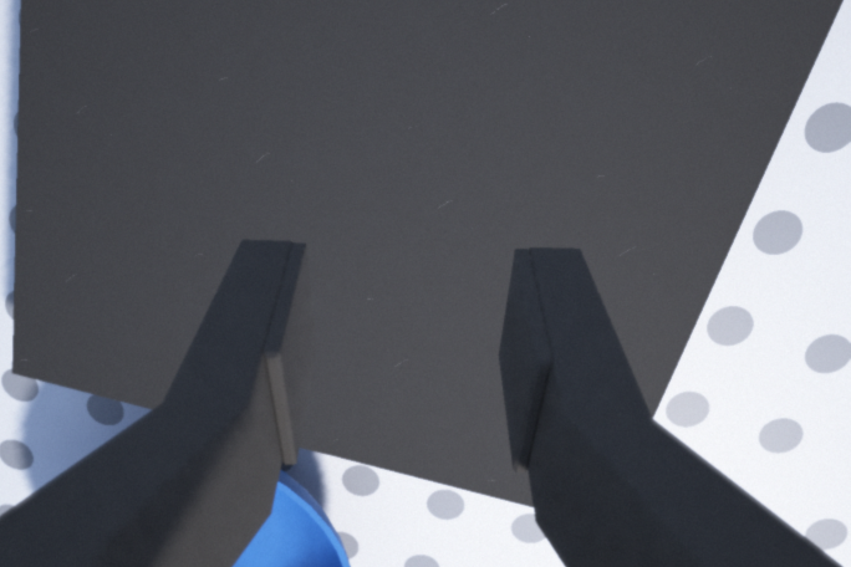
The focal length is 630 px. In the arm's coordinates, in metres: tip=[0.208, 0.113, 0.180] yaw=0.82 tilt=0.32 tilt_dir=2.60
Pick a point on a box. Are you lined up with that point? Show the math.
Box: at (398, 137)
Going straight down, the gripper lands at: (436, 156)
Gap right in the picture ≈ -0.013 m
Gap up in the picture ≈ 0.005 m
Picture right, in the arm's axes = (cos(yaw), sin(yaw)) = (cos(0.82), sin(0.82)) = (0.682, 0.731)
Picture up, in the arm's axes = (-sin(yaw), cos(yaw)) = (-0.731, 0.682)
Move = gap right × picture right + gap up × picture up = -0.013 × (0.682, 0.731) + 0.005 × (-0.731, 0.682) = (-0.013, -0.006) m
Goal = tip + move = (0.208, 0.113) + (-0.013, -0.006) = (0.195, 0.107) m
Length of the move = √((-0.013)² + (-0.006)²) = 0.014 m
Lined up (within 0.02 m)? 0.014 < 0.02, so yes
